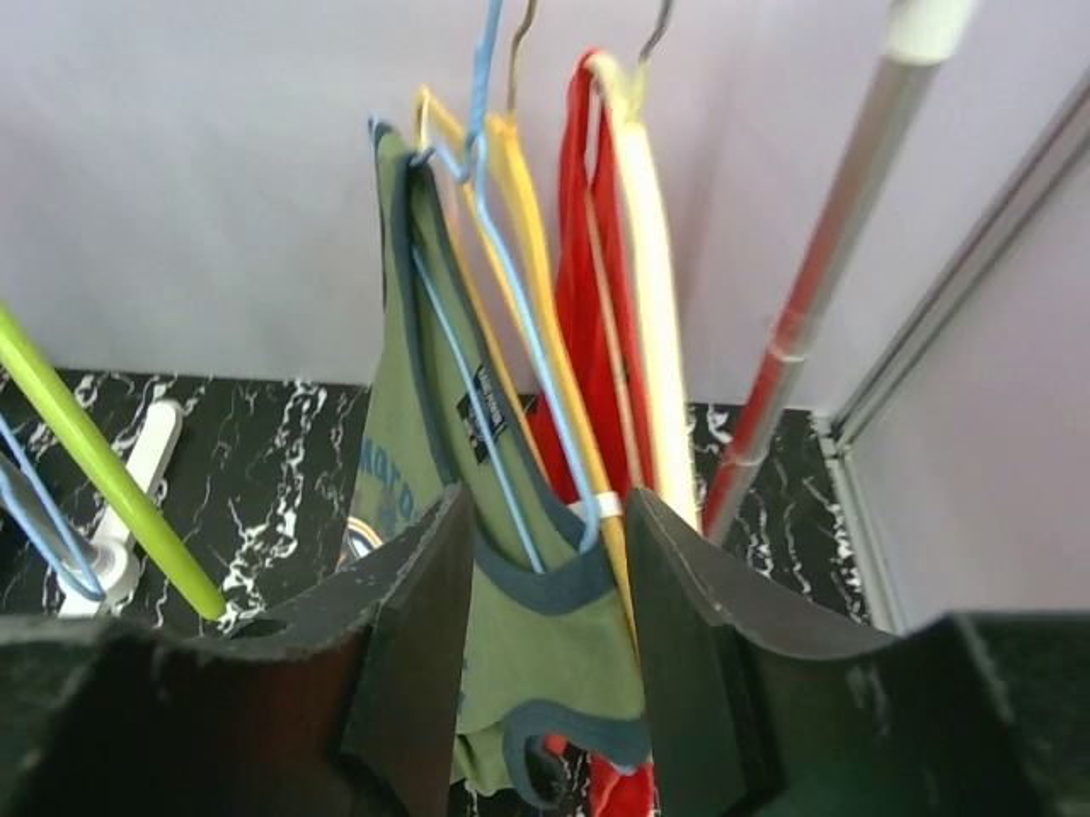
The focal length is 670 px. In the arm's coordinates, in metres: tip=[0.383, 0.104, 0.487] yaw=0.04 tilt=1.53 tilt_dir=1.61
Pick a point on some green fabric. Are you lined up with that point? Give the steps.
Green fabric: pixel (550, 662)
Going straight down, the gripper lands at: (514, 777)
Offset right in the picture ≈ 0.012 m
Offset up in the picture ≈ 0.014 m
Picture right, in the arm's axes = (cos(yaw), sin(yaw)) = (cos(0.04), sin(0.04)) = (0.999, 0.040)
Picture up, in the arm's axes = (-sin(yaw), cos(yaw)) = (-0.040, 0.999)
Move = offset right · picture right + offset up · picture up = 0.012 · (0.999, 0.040) + 0.014 · (-0.040, 0.999) = (0.011, 0.014) m
Target = tip + move = (0.383, 0.104) + (0.011, 0.014) = (0.394, 0.118) m
Distance to move = √(0.011² + 0.014²) = 0.018 m
Lined up (within 0.02 m)? 0.018 < 0.02, so yes
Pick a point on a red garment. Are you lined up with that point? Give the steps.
Red garment: pixel (631, 792)
Going straight down, the gripper lands at: (514, 777)
Offset right in the picture ≈ 0.073 m
Offset up in the picture ≈ -0.008 m
Picture right, in the arm's axes = (cos(yaw), sin(yaw)) = (cos(0.04), sin(0.04)) = (0.999, 0.040)
Picture up, in the arm's axes = (-sin(yaw), cos(yaw)) = (-0.040, 0.999)
Move = offset right · picture right + offset up · picture up = 0.073 · (0.999, 0.040) + (-0.008) · (-0.040, 0.999) = (0.073, -0.005) m
Target = tip + move = (0.383, 0.104) + (0.073, -0.005) = (0.456, 0.099) m
Distance to move = √(0.073² + (-0.005)²) = 0.073 m
Lined up (within 0.02 m)? 0.073 ≥ 0.02, so no
